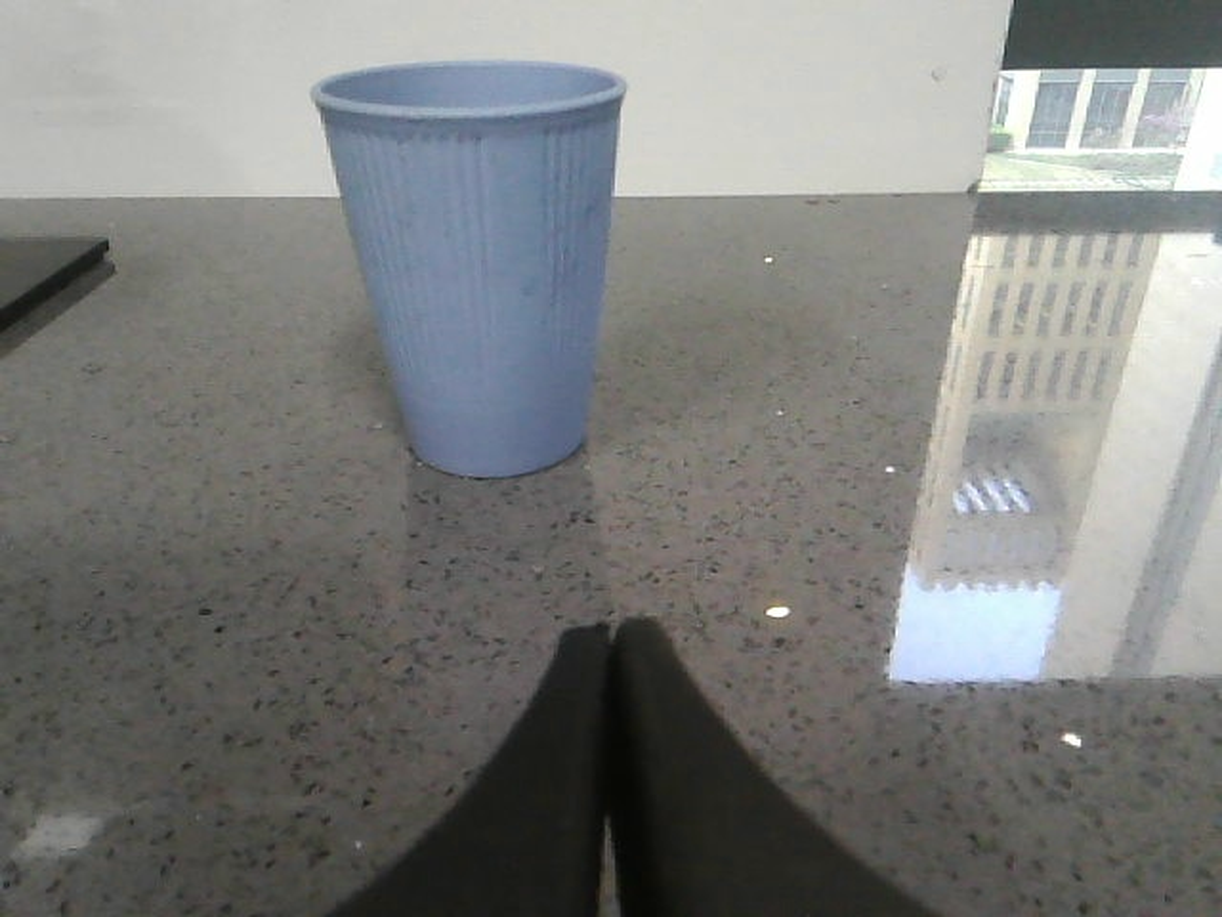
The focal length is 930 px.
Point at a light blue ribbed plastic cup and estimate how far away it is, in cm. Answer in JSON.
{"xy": [472, 163], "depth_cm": 22.1}
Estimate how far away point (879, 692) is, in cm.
20.3
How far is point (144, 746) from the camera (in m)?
0.190
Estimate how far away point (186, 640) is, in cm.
21.8
